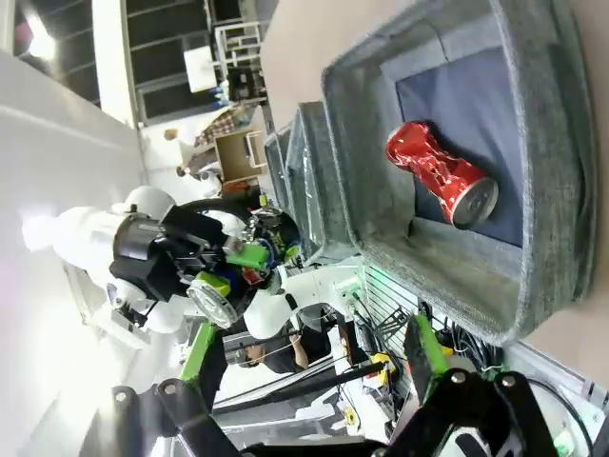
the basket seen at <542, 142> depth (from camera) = 0.160 meters
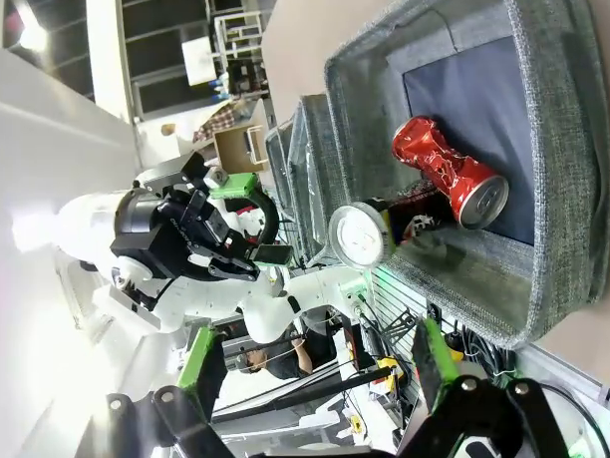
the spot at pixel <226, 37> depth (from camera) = 4.559 meters
